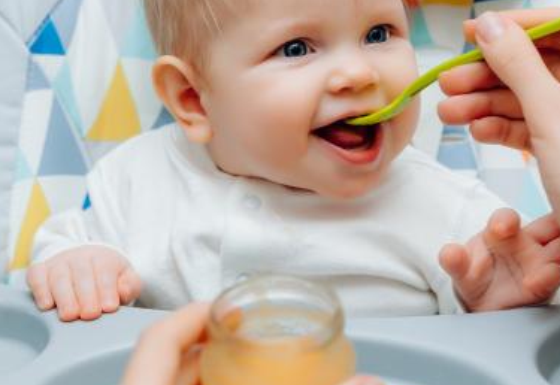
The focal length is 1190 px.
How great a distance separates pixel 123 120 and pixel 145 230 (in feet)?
0.53

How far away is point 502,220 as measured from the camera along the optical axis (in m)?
0.83

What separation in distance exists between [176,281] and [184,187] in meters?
0.08

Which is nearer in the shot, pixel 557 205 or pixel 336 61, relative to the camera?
pixel 557 205

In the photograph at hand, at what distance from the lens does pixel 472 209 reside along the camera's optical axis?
97 cm

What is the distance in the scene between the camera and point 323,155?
904mm

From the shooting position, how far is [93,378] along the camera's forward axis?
0.79 meters

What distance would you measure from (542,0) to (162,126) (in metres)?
0.37

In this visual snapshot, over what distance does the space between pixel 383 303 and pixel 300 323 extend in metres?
0.32

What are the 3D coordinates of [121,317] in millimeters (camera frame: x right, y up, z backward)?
(-111, -87, -841)

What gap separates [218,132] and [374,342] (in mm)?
253

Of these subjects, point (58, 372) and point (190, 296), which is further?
point (190, 296)

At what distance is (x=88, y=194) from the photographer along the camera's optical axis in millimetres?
1032

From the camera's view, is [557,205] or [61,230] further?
[61,230]

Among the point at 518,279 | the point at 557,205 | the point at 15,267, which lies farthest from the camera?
the point at 15,267

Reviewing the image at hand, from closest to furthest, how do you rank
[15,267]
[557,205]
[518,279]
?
[557,205]
[518,279]
[15,267]

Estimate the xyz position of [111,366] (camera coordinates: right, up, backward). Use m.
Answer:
(-0.11, -0.12, -0.80)

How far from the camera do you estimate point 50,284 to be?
876mm

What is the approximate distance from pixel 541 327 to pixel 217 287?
10.8 inches

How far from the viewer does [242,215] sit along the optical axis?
0.95 m

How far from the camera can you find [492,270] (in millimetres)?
871

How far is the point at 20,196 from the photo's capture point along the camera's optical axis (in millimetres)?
1051

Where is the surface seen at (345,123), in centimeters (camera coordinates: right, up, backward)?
(5, 5, -92)
